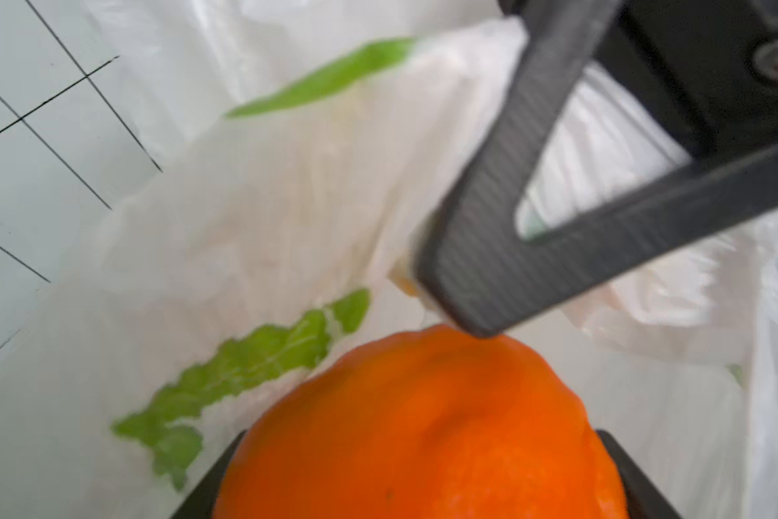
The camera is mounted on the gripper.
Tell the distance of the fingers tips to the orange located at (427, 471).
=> 1.5 inches.
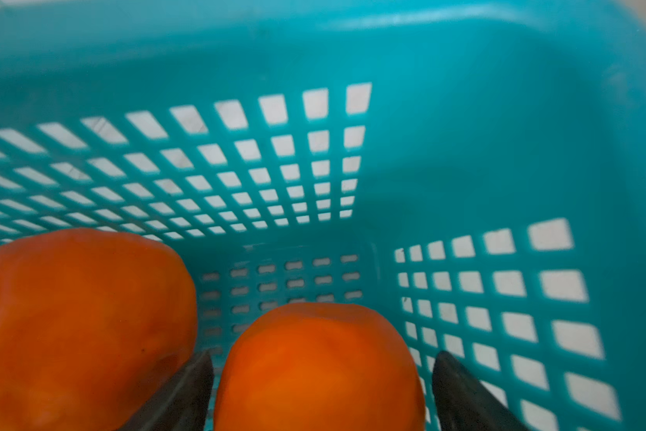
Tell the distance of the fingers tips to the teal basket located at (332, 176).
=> 2.5 inches.
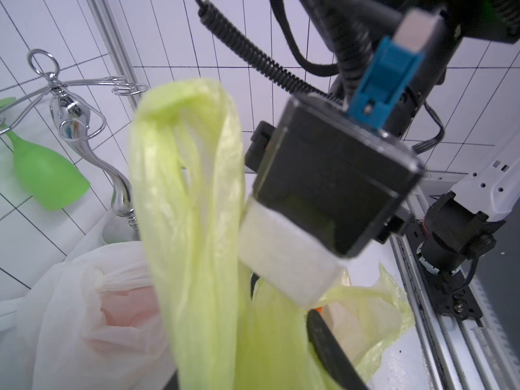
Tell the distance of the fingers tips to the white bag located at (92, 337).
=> 11.7 inches.
